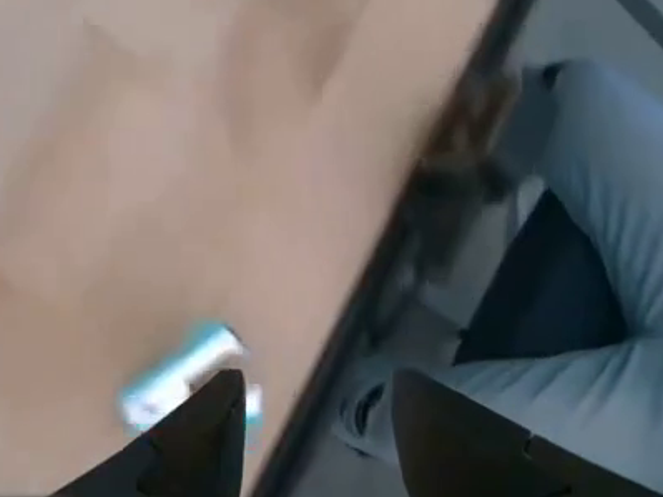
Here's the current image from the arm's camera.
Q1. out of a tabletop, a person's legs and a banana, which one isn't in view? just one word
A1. banana

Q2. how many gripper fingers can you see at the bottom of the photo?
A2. there are two gripper fingers.

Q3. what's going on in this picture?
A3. a blurry view from above shows a shiny white and light-blue object on a tan surface, with black gripper fingers in front and someone in light blue pants off to the side.

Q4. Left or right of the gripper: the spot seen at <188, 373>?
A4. left

